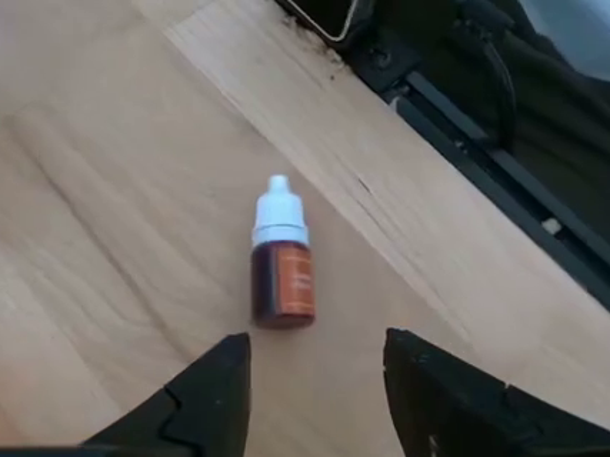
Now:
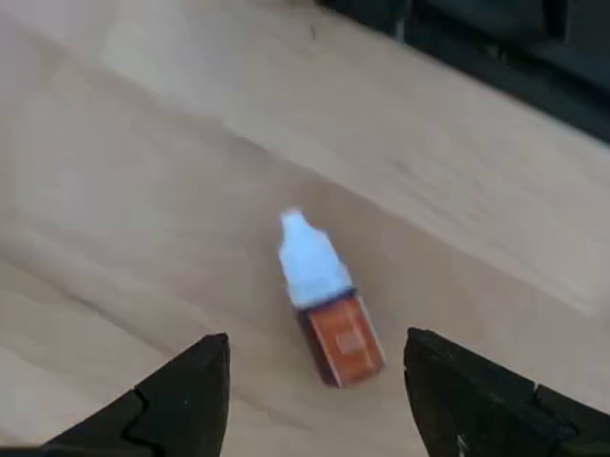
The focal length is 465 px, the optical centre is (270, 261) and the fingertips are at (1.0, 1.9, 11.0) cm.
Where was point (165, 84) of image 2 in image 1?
[205, 65]
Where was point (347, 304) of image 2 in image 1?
[303, 254]
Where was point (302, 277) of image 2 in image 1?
[271, 221]
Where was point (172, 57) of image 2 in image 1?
[219, 51]
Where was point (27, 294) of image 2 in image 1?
[16, 170]
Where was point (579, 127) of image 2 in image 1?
[507, 214]
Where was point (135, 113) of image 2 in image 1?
[173, 75]
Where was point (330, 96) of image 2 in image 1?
[329, 121]
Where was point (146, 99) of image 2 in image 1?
[187, 69]
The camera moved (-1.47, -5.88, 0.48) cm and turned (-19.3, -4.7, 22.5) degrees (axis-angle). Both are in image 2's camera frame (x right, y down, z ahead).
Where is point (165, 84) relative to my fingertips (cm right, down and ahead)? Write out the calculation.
Match in image 1: (205, 65)
Lens distortion: small
Without the rotation = (205, 65) rotated by (19.3, 4.7, -22.5) degrees = (114, -104)
Parallax in y = -104 − 84 = -188 px
Pixels from centre = -104 − 261 = -365 px
Depth = (focal length × move down − pixels from centre × move ahead) / parallax = (465 × (-5.88) − (-365) × 0.48) / (-188) = (-2734.2 − (-175.2)) / (-188) = -2559 / (-188) = 13.6 cm
Right of the camera = (x − centre x) × depth / focal length = (165 − 270) × 13.6 / 465 = -3.1 cm
Down from the camera = (y − centre y) × depth / focal length = (84 − 261) × 13.6 / 465 = -5.2 cm
From the fingertips = (right, down, depth) − fingertips = (-3.1, -5.2, 13.6) − (1.0, 1.9, 11.0) = (-4.1, -7.1, 2.6) cm
Would closing now pinch that exact spot? no
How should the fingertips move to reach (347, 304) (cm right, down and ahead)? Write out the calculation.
Match in image 1: (303, 254)
Lens distortion: small
Without the rotation = (303, 254) rotated by (19.3, 4.7, -22.5) degrees = (307, 72)
Parallax in y = 72 − 304 = -232 px
Pixels from centre = 72 − 261 = -189 px
Depth = (focal length × move down − pixels from centre × move ahead) / parallax = (465 × (-5.88) − (-189) × 0.48) / (-232) = (-2734.2 − (-90.72)) / (-232) = -2643.48 / (-232) = 11.4 cm
Right of the camera = (x − centre x) × depth / focal length = (347 − 270) × 11.4 / 465 = 1.9 cm
Down from the camera = (y − centre y) × depth / focal length = (304 − 261) × 11.4 / 465 = 1.1 cm
From the fingertips = (right, down, depth) − fingertips = (1.9, 1.1, 11.4) − (1.0, 1.9, 11.0) = (0.9, -0.8, 0.4) cm
Would closing now pinch that exact spot? maybe
